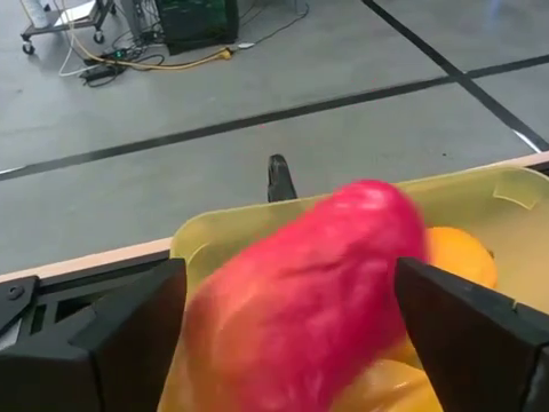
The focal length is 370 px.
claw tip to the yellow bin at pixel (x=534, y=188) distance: 15cm
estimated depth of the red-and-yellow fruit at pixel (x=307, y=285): 11cm
